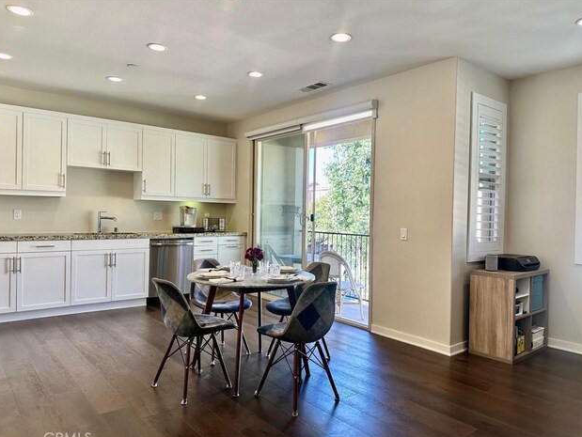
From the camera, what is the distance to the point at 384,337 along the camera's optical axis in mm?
4183

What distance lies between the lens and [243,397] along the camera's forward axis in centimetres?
277

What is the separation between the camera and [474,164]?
152 inches

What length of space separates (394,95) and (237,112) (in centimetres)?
256

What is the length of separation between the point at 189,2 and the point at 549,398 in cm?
366

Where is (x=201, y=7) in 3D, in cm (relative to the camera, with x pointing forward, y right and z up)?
(286, -62, 147)

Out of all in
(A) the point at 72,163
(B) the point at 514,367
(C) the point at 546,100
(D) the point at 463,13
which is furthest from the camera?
(A) the point at 72,163

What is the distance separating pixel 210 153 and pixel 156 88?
1583 mm

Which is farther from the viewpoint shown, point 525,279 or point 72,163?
point 72,163

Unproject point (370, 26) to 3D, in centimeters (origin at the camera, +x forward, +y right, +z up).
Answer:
(311, 60, 144)

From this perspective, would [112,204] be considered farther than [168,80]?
Yes

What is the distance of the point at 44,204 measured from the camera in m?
5.13

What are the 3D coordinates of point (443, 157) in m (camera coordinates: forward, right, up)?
(3.77, 1.40, 0.56)

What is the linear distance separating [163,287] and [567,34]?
3.54 metres

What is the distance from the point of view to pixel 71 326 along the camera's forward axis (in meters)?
4.34

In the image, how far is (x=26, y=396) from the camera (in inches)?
106

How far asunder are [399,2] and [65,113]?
13.8ft

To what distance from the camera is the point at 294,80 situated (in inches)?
175

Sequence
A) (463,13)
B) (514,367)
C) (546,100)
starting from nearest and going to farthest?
(463,13) → (514,367) → (546,100)

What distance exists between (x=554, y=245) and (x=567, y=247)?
0.37ft

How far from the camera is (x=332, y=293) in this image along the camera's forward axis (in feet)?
8.72

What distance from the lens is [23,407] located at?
2.54 m

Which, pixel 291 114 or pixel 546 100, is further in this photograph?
pixel 291 114
